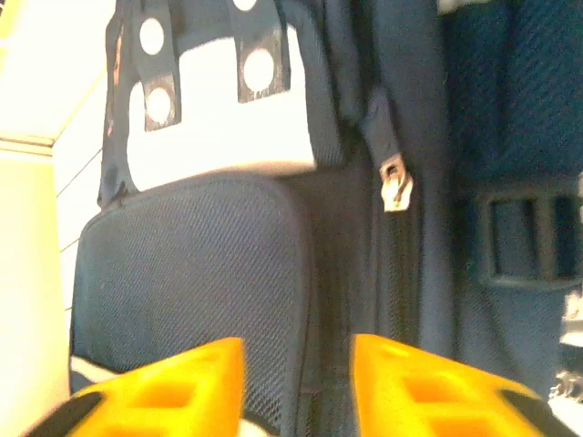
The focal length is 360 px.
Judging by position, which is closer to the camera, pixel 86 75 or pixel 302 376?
pixel 302 376

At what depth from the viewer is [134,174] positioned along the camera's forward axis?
0.19 m

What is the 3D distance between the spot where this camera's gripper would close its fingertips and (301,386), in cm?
4.4

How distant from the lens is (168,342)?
0.579 feet

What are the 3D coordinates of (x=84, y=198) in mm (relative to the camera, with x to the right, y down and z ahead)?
(-318, -37, 549)

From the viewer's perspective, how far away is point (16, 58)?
0.49 m

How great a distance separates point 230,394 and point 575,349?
6.11 inches

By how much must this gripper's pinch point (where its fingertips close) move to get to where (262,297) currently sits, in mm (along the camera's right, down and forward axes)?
(-13, -6, 44)

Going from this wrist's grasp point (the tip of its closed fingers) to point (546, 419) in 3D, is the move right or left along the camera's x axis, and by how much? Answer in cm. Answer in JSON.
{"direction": "right", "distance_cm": 3.7}

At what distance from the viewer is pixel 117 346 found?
219 millimetres

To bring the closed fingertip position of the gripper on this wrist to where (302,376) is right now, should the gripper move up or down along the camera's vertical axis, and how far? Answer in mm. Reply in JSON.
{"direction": "down", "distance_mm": 21}

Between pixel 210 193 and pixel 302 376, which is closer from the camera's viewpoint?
pixel 302 376

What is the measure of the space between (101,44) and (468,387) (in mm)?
582

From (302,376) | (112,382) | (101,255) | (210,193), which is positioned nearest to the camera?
(112,382)

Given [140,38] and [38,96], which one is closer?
[140,38]

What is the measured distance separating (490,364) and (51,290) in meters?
0.73

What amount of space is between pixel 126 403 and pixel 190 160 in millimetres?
123

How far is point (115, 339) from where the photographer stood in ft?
0.72

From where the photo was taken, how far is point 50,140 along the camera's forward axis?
2.286 feet

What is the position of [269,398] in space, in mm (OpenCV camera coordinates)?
(-8, 66, 133)

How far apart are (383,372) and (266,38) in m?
0.13

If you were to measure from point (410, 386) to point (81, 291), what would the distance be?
10.24 inches

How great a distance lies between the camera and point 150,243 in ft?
0.61

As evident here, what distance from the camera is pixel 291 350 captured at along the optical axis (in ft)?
0.42

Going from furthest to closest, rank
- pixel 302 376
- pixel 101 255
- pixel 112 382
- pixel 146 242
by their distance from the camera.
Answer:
pixel 101 255 > pixel 146 242 > pixel 302 376 > pixel 112 382

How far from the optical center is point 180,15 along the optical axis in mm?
169

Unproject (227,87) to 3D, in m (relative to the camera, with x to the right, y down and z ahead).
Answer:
(-0.028, -0.058, 0.155)
